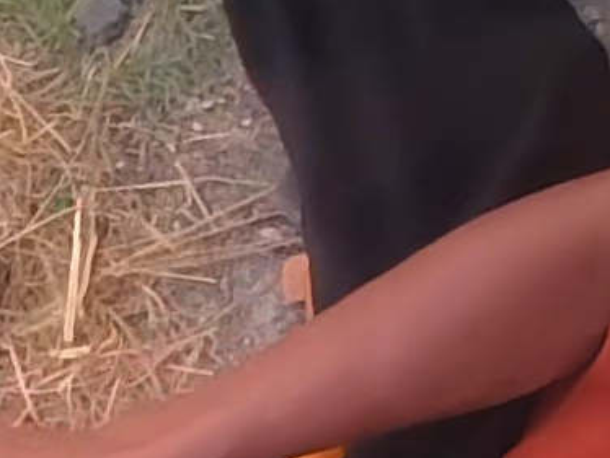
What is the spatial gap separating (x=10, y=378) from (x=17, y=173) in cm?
17.5

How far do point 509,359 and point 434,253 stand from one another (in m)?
0.053

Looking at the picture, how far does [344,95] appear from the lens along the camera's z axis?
46.7 cm

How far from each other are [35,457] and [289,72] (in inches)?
8.30

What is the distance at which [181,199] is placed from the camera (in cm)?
86.2

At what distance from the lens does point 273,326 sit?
32.48 inches

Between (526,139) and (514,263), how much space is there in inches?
4.57

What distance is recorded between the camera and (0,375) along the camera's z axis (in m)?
0.778

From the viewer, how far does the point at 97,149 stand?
861mm

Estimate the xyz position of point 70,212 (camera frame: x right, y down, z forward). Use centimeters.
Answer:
(-20.1, -1.4, 80.7)

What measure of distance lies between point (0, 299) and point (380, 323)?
0.485 m

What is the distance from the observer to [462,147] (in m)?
0.484

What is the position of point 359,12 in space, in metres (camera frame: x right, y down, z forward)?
(0.025, -0.102, 0.446)

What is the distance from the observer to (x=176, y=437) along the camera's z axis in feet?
1.302

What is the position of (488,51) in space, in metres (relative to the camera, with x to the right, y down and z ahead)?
(0.086, -0.084, 0.453)

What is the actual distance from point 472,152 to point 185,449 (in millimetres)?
207

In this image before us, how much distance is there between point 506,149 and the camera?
48.5cm

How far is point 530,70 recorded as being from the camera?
461 millimetres
